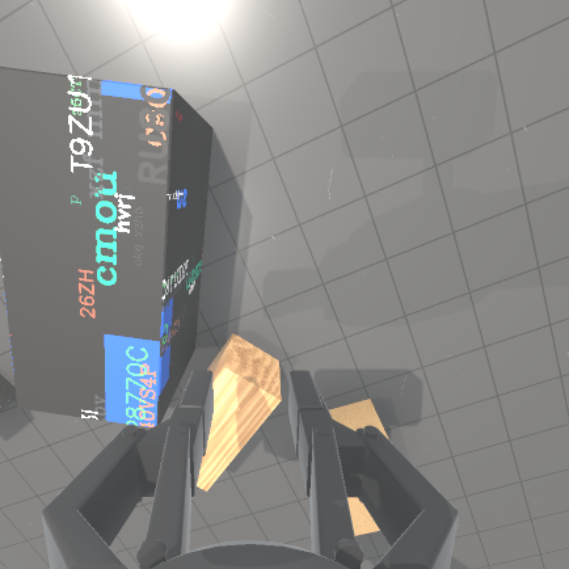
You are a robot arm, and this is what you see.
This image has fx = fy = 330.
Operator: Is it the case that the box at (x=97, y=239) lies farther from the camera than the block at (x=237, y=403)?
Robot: no
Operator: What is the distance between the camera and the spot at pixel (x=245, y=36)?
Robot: around 19.3 centimeters
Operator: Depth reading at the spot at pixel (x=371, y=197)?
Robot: around 22.3 centimeters
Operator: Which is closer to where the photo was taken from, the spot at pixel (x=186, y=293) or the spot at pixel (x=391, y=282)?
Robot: the spot at pixel (x=186, y=293)
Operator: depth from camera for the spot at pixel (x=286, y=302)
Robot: around 24.1 centimeters
